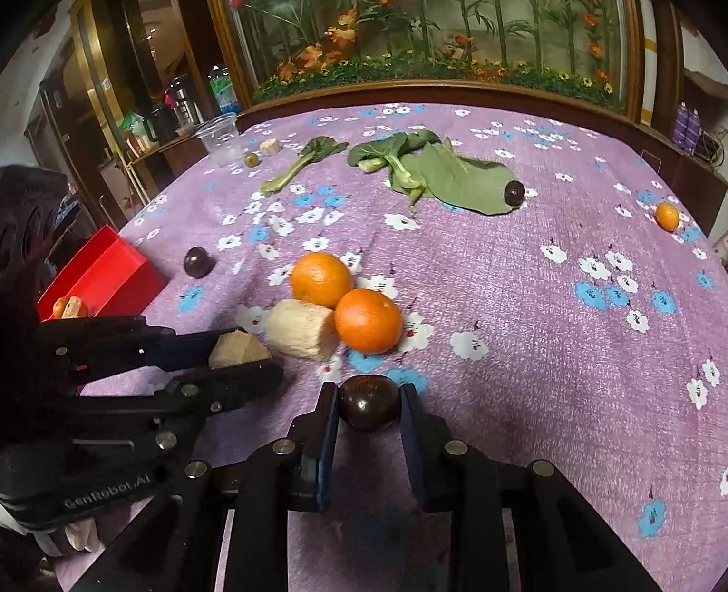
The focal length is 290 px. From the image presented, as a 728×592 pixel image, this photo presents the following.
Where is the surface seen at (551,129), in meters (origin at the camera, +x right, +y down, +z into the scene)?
(0.322, -0.295, 0.369)

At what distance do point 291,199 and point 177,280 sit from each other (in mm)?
139

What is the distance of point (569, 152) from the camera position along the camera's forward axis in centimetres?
30.8

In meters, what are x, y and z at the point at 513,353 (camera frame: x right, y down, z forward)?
(0.078, 0.029, 0.136)

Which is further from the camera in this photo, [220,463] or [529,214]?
[529,214]

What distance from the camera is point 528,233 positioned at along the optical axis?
0.197 m

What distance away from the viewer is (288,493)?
6.3 cm

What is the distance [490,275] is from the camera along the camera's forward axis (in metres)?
0.174

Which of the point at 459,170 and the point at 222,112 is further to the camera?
the point at 222,112

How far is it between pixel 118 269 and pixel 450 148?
1.440 feet

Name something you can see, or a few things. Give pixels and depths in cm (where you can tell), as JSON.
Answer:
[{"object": "red box", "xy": [103, 272]}, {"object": "leafy greens", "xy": [455, 177], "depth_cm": 25.5}, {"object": "clear plastic cup", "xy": [222, 137]}, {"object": "dark round fruit", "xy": [370, 406], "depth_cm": 10.4}, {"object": "small orange", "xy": [668, 216]}]

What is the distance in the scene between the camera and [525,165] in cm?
27.9

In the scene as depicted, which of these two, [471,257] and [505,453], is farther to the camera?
[471,257]

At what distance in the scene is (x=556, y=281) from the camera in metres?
0.162

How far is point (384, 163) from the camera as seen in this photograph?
0.297m

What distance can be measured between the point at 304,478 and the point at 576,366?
0.143m

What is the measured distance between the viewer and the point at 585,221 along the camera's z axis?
20.1cm

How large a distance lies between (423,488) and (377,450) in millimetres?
55
